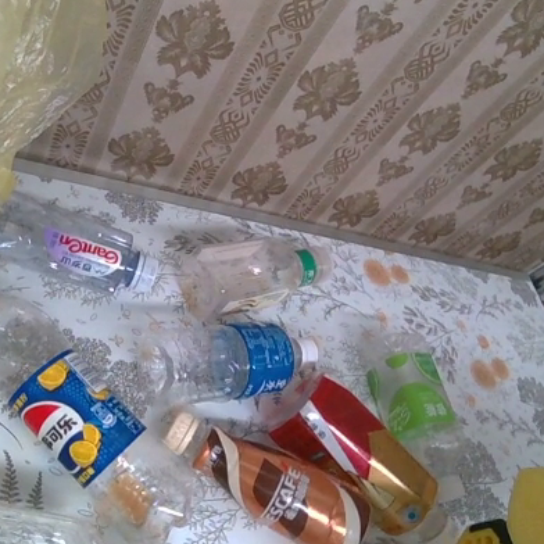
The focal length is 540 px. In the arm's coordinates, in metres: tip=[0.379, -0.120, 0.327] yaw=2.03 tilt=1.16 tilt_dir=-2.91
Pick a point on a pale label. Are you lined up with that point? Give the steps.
Pale label: pixel (79, 257)
Where the gripper would land if lowered vertically: below the picture
Error right in the picture ~ -0.006 m
Error up in the picture ~ 0.253 m
Picture right, in the arm's axes = (cos(yaw), sin(yaw)) = (cos(2.03), sin(2.03)) = (-0.443, 0.896)
Picture up, in the arm's axes = (-sin(yaw), cos(yaw)) = (-0.896, -0.443)
Move = error right * picture right + error up * picture up = -0.006 * (-0.443, 0.896) + 0.253 * (-0.896, -0.443) = (-0.224, -0.117) m
New position = tip + move = (0.379, -0.120) + (-0.224, -0.117) = (0.155, -0.237) m
Distance to move = sqrt((-0.224)**2 + (-0.117)**2) = 0.253 m
Lined up (within 0.02 m)? 0.253 >= 0.02, so no
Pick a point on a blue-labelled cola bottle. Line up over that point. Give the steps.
Blue-labelled cola bottle: pixel (71, 429)
Where the gripper would land if lowered vertically: below the picture
Error right in the picture ~ 0.012 m
Error up in the picture ~ 0.114 m
Picture right, in the arm's axes = (cos(yaw), sin(yaw)) = (cos(2.03), sin(2.03)) = (-0.443, 0.896)
Picture up, in the arm's axes = (-sin(yaw), cos(yaw)) = (-0.896, -0.443)
Move = error right * picture right + error up * picture up = 0.012 * (-0.443, 0.896) + 0.114 * (-0.896, -0.443) = (-0.107, -0.040) m
New position = tip + move = (0.379, -0.120) + (-0.107, -0.040) = (0.272, -0.160) m
Distance to move = sqrt((-0.107)**2 + (-0.040)**2) = 0.114 m
Lined up to begin with (within 0.02 m)? 0.114 >= 0.02, so no
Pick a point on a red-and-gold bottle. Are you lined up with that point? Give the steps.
Red-and-gold bottle: pixel (358, 451)
Where the gripper would land if lowered vertically: below the picture
Error right in the picture ~ 0.236 m
Error up in the picture ~ 0.133 m
Picture right, in the arm's axes = (cos(yaw), sin(yaw)) = (cos(2.03), sin(2.03)) = (-0.443, 0.896)
Picture up, in the arm's axes = (-sin(yaw), cos(yaw)) = (-0.896, -0.443)
Move = error right * picture right + error up * picture up = 0.236 * (-0.443, 0.896) + 0.133 * (-0.896, -0.443) = (-0.224, 0.153) m
New position = tip + move = (0.379, -0.120) + (-0.224, 0.153) = (0.155, 0.033) m
Distance to move = sqrt((-0.224)**2 + 0.153**2) = 0.271 m
Lined up (within 0.02 m)? 0.271 >= 0.02, so no
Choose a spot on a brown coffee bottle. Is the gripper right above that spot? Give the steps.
Brown coffee bottle: pixel (282, 483)
Where the gripper would land if lowered vertically: below the picture
Error right in the picture ~ 0.167 m
Error up in the picture ~ 0.100 m
Picture right, in the arm's axes = (cos(yaw), sin(yaw)) = (cos(2.03), sin(2.03)) = (-0.443, 0.896)
Picture up, in the arm's axes = (-sin(yaw), cos(yaw)) = (-0.896, -0.443)
Move = error right * picture right + error up * picture up = 0.167 * (-0.443, 0.896) + 0.100 * (-0.896, -0.443) = (-0.164, 0.105) m
New position = tip + move = (0.379, -0.120) + (-0.164, 0.105) = (0.215, -0.015) m
Distance to move = sqrt((-0.164)**2 + 0.105**2) = 0.195 m
Lined up (within 0.02 m)? 0.195 >= 0.02, so no
